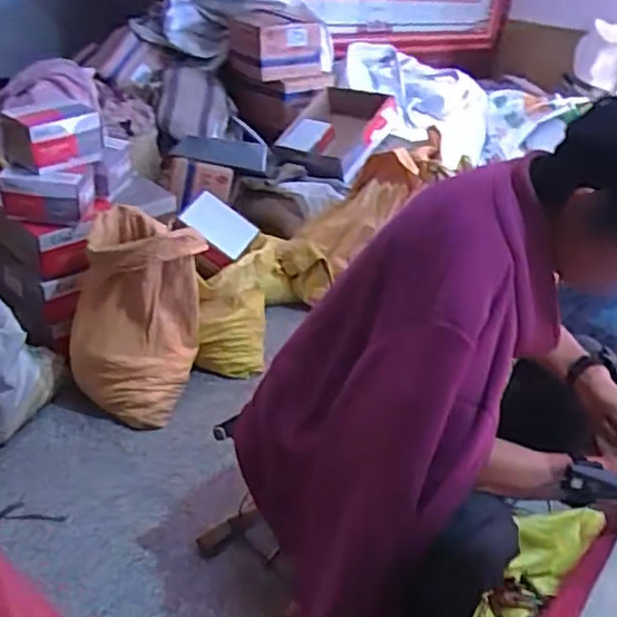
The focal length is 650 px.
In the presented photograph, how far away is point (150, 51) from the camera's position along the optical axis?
8.165 feet

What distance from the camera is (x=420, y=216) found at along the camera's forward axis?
2.753 ft

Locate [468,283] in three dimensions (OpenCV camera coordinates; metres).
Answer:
(0.180, -0.028, 0.734)

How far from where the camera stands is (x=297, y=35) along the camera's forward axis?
233.8cm

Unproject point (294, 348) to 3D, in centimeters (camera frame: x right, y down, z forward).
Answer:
(-2.2, 6.2, 102.3)

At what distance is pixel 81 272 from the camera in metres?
1.617

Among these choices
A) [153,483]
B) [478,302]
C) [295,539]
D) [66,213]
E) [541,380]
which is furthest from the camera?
[66,213]

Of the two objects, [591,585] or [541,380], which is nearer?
[591,585]

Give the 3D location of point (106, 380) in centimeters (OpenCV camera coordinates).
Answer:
(-48.0, 17.1, 154.6)

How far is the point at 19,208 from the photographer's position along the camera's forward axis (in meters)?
1.556

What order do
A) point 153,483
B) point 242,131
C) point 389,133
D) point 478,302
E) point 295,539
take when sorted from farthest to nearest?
point 389,133 → point 242,131 → point 153,483 → point 295,539 → point 478,302

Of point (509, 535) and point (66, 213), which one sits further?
point (66, 213)

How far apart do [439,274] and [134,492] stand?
92.6 cm

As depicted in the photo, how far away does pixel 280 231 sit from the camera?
2.331m

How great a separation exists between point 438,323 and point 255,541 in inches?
27.08

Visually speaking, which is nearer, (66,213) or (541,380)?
(541,380)

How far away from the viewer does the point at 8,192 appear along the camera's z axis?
154.9cm

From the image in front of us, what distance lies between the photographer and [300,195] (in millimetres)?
2192

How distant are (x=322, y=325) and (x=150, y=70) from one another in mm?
1906

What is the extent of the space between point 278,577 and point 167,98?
72.39 inches

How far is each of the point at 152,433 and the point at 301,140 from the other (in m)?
1.295

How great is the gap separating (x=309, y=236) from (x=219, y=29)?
0.991 m

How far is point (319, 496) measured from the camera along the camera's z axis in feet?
3.003
